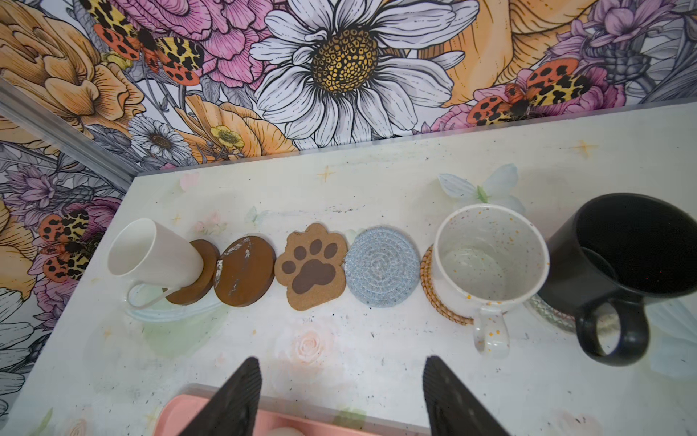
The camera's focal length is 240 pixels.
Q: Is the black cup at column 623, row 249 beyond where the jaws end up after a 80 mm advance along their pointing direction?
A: Yes.
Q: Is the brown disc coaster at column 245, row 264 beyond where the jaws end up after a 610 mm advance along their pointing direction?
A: No.
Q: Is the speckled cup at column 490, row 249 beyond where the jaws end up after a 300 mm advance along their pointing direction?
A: No.
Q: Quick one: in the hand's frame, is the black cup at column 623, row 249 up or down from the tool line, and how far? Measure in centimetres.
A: down 3
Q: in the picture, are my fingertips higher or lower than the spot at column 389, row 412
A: Higher.
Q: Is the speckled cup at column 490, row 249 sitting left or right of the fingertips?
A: right
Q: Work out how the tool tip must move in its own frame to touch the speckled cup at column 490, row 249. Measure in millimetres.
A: right 177, down 59 and forward 182
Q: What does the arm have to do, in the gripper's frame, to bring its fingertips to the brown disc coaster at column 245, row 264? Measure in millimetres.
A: left 151, down 136 and forward 270
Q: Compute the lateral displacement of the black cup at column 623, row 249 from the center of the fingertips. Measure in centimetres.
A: right 27
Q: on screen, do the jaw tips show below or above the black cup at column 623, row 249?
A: Below.
